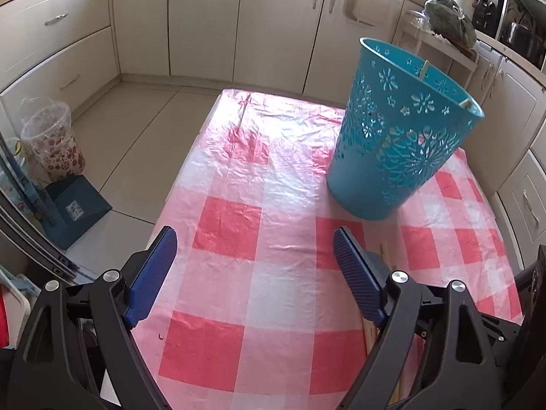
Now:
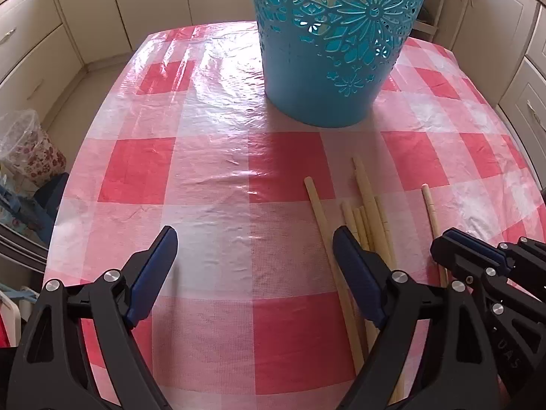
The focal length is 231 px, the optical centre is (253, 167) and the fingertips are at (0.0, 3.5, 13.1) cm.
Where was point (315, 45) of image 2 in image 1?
[383, 173]
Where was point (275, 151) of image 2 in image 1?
[333, 233]
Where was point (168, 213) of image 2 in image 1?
[258, 268]
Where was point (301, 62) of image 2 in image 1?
[368, 179]
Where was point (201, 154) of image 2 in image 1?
[282, 226]
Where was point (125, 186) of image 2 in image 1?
[218, 240]
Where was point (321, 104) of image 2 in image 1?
[369, 206]
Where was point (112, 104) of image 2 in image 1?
[199, 159]
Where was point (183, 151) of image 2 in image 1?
[268, 221]
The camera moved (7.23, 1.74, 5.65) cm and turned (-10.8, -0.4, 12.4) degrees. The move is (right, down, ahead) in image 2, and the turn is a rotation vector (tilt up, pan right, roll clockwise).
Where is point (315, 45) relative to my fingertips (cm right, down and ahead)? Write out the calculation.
In image 1: (383, 173)
Lens distortion: too large to triangulate
Estimated depth ≈ 11.5 cm
Right of the camera ≈ 3.5 cm
Down from the camera ≈ -6.9 cm
From the fingertips = (right, down, depth) - fingertips = (3.5, -6.9, 11.5) - (0.0, 3.5, 13.1) = (3.5, -10.4, -1.6) cm
Between the fingers? no
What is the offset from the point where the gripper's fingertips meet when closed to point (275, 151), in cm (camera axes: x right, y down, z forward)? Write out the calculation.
In image 1: (333, 233)
Lens distortion: too large to triangulate
Estimated depth ≈ 16.0 cm
Right of the camera = (x - centre x) × depth / focal length = (275 - 253) × 16.0 / 231 = 1.5 cm
Down from the camera = (y - centre y) × depth / focal length = (151 - 167) × 16.0 / 231 = -1.1 cm
From the fingertips = (right, down, depth) - fingertips = (1.5, -1.1, 16.0) - (0.0, 3.5, 13.1) = (1.5, -4.6, 2.9) cm
Between the fingers? no
